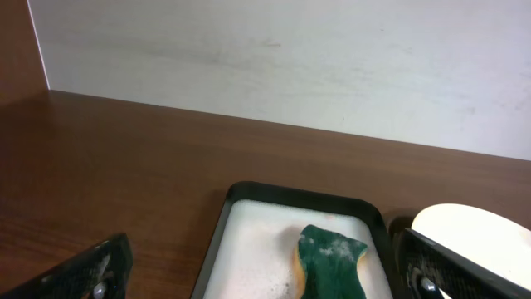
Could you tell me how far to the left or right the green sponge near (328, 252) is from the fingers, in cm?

6.2 centimeters right.

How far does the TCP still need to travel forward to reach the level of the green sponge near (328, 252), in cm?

12.3 centimeters.

